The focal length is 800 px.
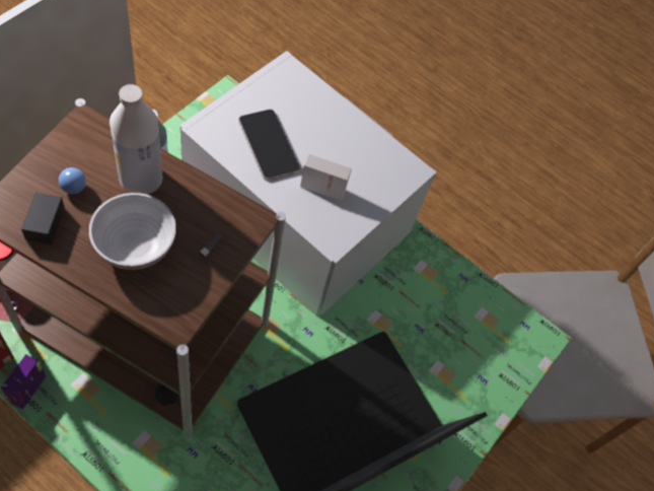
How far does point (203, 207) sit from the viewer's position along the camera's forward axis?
4.091 feet

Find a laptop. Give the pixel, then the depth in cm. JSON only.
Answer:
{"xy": [344, 420], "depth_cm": 151.9}

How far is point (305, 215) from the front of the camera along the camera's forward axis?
147.1 centimetres

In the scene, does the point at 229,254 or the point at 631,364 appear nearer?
the point at 229,254

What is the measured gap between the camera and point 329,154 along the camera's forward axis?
154.6 centimetres

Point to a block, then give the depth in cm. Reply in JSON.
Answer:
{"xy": [43, 218], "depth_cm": 116.5}

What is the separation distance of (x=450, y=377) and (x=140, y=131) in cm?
82.2

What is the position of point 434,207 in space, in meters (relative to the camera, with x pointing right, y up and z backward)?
(0.396, 0.140, -2.947)

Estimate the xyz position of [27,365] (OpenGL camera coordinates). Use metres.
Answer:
(-0.529, -0.212, -1.419)

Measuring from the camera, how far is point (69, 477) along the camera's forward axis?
2315 millimetres

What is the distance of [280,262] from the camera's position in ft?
5.217

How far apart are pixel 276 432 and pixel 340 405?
133 mm

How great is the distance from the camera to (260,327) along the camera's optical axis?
5.222 ft

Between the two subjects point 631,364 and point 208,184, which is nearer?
point 208,184

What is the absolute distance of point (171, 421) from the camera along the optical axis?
1.475 m

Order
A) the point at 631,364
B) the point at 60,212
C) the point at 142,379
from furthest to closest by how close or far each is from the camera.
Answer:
the point at 631,364, the point at 142,379, the point at 60,212

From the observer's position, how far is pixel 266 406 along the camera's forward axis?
4.963 ft

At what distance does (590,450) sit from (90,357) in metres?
1.702

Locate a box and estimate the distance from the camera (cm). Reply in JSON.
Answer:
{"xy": [324, 177], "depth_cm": 144.8}

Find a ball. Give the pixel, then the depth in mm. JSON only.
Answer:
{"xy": [72, 181], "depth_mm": 1197}

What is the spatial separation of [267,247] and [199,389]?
30.4cm
